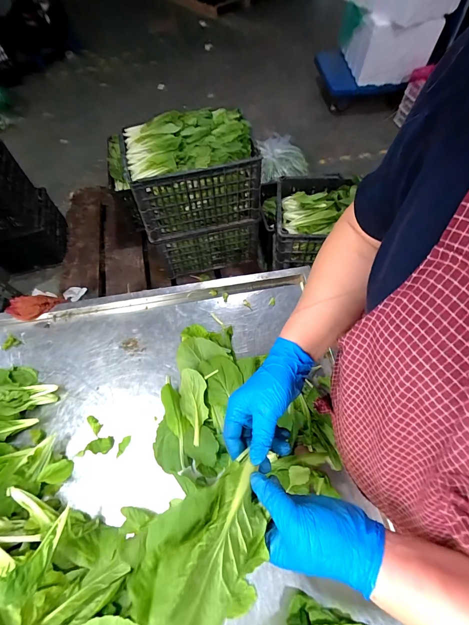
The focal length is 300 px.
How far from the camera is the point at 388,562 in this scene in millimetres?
257

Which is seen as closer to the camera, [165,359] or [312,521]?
[312,521]

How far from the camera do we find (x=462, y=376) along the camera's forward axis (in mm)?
204

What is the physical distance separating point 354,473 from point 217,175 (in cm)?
97.5

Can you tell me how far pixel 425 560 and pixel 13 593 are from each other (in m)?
0.437

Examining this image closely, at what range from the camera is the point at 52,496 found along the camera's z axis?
47.1cm

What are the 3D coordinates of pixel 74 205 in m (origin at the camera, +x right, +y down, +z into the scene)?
(-0.936, -0.625, 1.750)

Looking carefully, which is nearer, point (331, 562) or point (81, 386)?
point (331, 562)

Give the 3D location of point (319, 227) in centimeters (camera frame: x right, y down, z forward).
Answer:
(30.7, -30.7, 107.6)

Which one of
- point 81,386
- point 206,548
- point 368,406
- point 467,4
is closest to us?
point 206,548

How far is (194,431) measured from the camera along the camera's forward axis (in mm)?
487

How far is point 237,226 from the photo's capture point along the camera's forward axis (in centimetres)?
125.3

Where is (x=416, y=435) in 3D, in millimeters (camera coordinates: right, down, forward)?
(154, 104, 253)

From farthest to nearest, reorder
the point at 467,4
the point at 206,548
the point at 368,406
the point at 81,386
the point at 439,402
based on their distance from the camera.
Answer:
the point at 467,4 → the point at 81,386 → the point at 368,406 → the point at 206,548 → the point at 439,402

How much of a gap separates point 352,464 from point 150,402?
345 mm

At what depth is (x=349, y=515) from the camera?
0.288 m

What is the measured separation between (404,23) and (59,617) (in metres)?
2.753

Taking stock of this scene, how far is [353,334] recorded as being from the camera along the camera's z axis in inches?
10.91

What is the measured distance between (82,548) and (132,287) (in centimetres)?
124.4

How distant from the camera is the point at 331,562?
0.860 ft

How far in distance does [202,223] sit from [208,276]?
31.6 centimetres

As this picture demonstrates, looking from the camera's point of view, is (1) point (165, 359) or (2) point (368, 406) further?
(1) point (165, 359)

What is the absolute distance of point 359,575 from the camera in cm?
25.6
